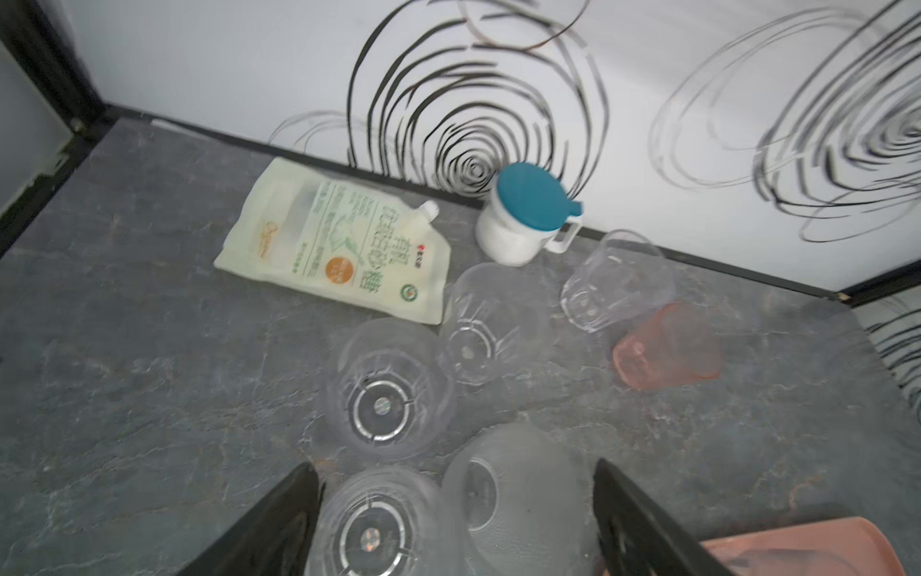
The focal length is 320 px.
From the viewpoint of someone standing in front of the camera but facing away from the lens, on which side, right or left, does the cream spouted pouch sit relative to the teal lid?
left
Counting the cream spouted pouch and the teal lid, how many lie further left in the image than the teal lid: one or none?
one
